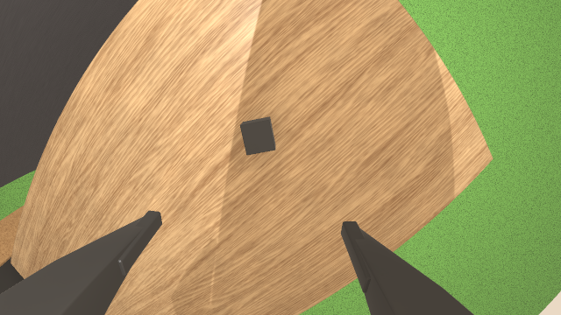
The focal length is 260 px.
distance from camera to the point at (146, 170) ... 36.0 cm
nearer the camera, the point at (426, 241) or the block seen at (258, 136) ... the block seen at (258, 136)
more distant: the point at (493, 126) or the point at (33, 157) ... the point at (493, 126)
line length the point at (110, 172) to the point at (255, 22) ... 31.5 cm
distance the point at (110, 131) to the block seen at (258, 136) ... 23.1 cm
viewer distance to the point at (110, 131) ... 34.2 cm
